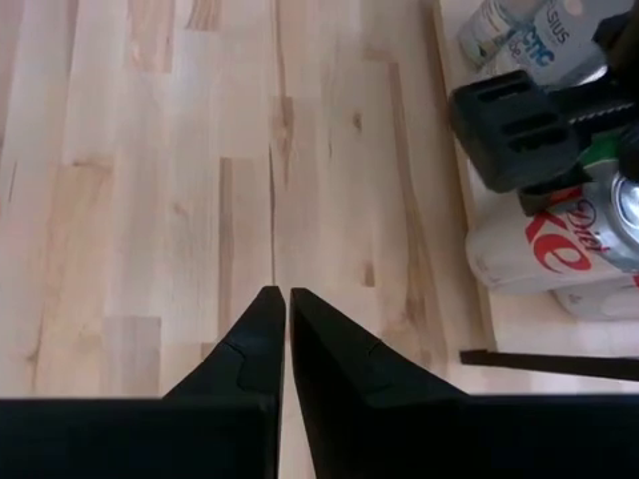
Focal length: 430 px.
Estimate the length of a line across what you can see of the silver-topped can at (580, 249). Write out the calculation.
Real span ≈ 5.0 cm
Endpoints: (569, 197), (587, 282)
Apparent span = √((587 − 569)² + (282 − 197)²) = 87 px
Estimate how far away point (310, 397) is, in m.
0.085
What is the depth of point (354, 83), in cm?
41.3
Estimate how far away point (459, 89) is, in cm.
19.7
